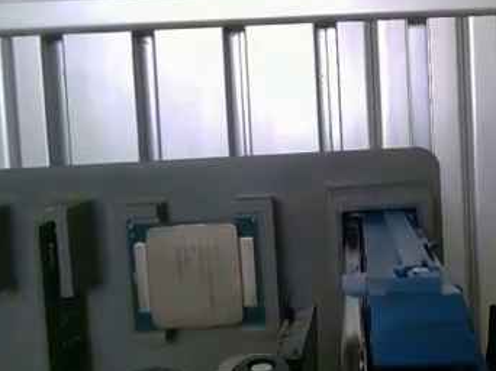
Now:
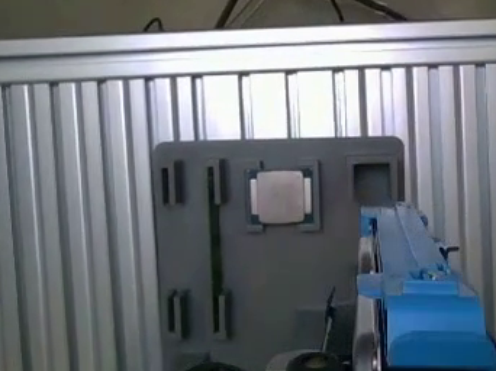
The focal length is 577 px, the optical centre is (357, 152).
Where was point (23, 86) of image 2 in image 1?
out of view
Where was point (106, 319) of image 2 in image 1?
out of view
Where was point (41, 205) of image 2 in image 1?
out of view
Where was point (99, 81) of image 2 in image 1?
out of view
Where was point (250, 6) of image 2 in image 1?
out of view
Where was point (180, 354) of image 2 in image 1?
out of view
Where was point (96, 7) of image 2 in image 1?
out of view
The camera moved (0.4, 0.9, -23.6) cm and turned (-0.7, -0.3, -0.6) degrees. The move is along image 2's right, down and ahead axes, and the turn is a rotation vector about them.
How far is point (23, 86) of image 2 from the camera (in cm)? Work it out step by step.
In image 1: out of view, so can't triangulate
Depth ≈ 47.9 cm
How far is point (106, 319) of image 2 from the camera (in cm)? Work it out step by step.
In image 1: out of view, so can't triangulate
Depth ≈ 47.7 cm
